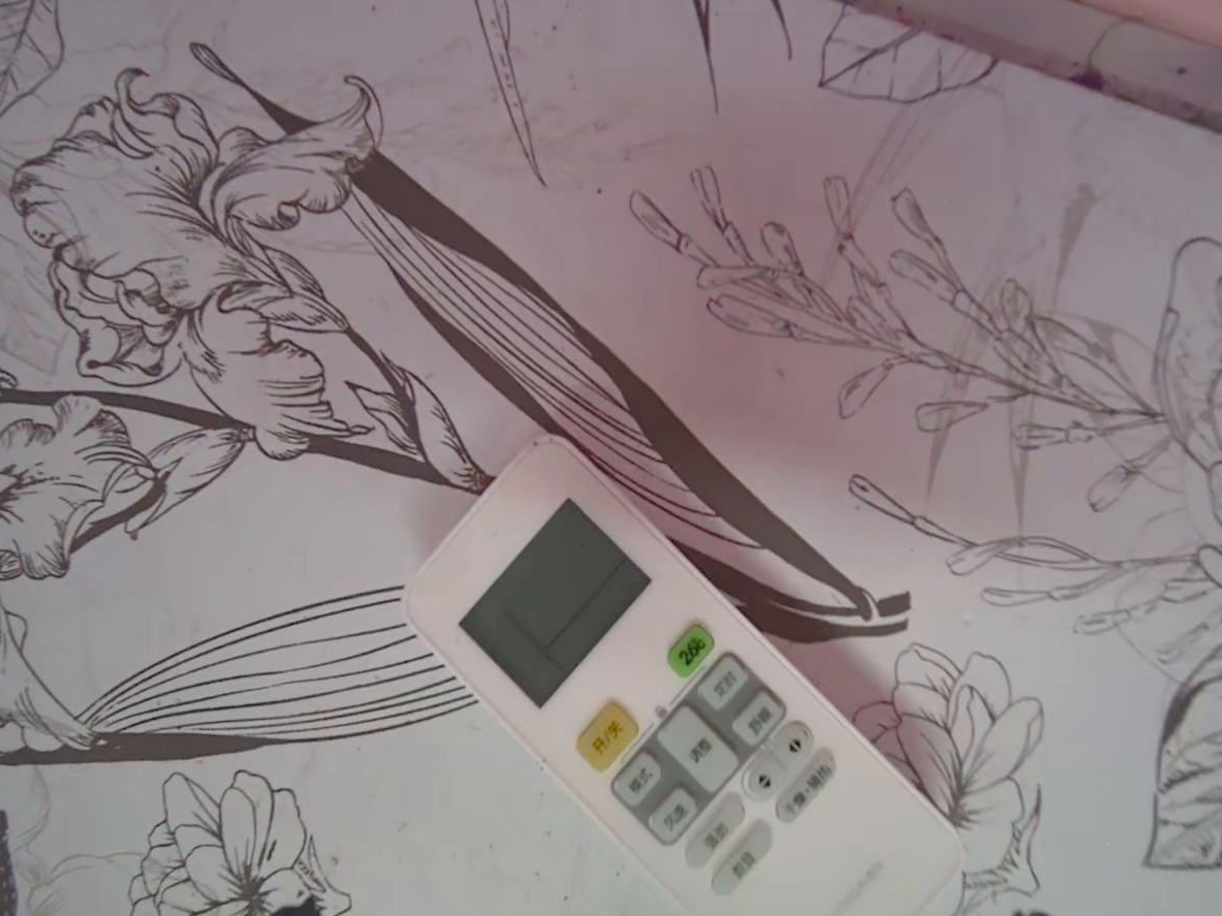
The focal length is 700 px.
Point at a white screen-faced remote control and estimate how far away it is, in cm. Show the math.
Pixel: (755, 806)
Opposite edges: (593, 815), (768, 641)
Size in pixels = √((768 - 593)² + (815 - 641)²) = 247 px
Real size ≈ 5.4 cm
Distance = focal length · real size / size in pixels = 700 · 5.4 / 247 = 15.3 cm
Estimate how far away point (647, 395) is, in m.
0.175
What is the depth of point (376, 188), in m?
0.179
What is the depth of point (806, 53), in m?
0.175
